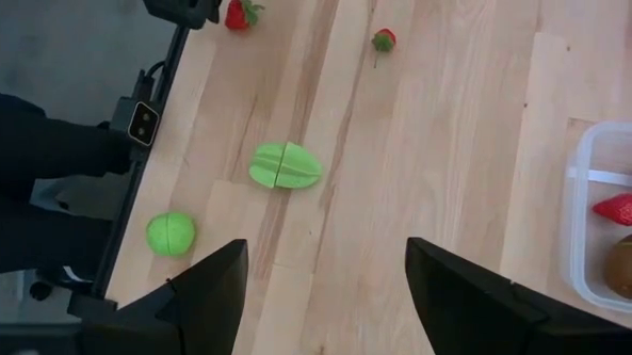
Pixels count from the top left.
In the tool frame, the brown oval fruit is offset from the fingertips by 293 mm right, 113 mm down and 180 mm forward.
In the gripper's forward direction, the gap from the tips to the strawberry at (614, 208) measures 214 mm.
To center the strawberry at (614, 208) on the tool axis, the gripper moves 306 mm right and 75 mm down.
